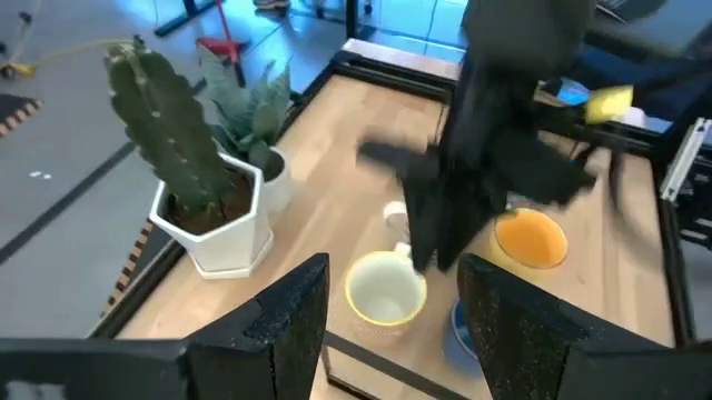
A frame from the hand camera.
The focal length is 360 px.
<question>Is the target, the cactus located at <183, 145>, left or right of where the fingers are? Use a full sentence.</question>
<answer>The cactus located at <183, 145> lies to the gripper's left.</answer>
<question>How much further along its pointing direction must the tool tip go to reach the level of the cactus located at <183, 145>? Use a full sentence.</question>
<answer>Depth-wise, along the approach, the cactus located at <183, 145> lies in front of the fingers by 25.2 centimeters.</answer>
